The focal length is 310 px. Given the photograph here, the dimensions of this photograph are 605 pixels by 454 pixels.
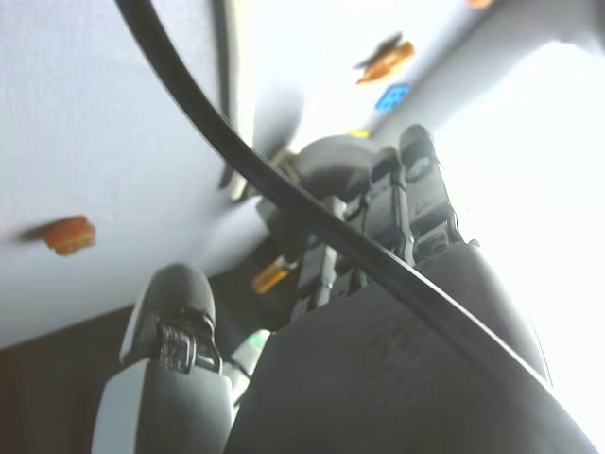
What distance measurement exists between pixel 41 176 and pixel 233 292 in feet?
2.22

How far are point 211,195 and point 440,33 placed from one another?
1.265ft

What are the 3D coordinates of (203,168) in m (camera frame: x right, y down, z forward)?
(-0.145, -0.084, 0.382)

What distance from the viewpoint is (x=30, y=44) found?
0.559ft

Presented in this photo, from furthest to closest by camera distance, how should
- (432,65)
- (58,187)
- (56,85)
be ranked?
(432,65)
(58,187)
(56,85)

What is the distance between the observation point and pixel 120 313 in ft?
2.31

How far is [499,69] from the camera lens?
0.43 meters

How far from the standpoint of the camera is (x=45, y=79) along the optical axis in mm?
192

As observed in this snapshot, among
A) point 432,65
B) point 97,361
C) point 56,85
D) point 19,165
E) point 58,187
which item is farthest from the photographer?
point 97,361

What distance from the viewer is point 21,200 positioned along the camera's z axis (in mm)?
267

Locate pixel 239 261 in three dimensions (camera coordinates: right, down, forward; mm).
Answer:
(-241, 77, 918)

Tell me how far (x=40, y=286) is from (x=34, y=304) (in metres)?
0.07

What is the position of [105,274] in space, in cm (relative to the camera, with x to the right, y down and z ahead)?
(-35.5, 6.4, 50.4)

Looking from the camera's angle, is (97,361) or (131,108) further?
(97,361)

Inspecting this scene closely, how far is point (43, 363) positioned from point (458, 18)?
0.91 meters

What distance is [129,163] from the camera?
302 millimetres

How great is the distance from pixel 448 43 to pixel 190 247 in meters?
0.55

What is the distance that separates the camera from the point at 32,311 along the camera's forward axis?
18.75 inches

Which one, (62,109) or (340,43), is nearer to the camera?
(62,109)

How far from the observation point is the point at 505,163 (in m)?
0.50

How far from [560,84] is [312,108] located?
33.8 cm

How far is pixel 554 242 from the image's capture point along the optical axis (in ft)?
1.71

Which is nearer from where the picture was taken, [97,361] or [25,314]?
[25,314]
